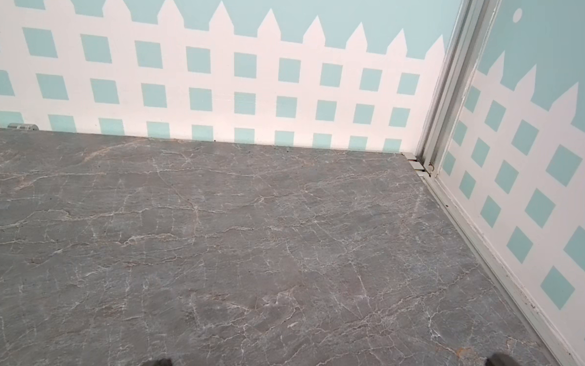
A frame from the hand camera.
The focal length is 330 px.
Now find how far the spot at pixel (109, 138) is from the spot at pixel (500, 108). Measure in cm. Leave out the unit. 51.9
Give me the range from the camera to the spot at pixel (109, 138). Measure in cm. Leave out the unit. 45.5
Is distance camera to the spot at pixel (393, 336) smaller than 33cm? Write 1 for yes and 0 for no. 1
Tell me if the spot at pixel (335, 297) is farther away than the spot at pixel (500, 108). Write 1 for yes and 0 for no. 0
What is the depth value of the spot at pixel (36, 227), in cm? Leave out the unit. 31.0
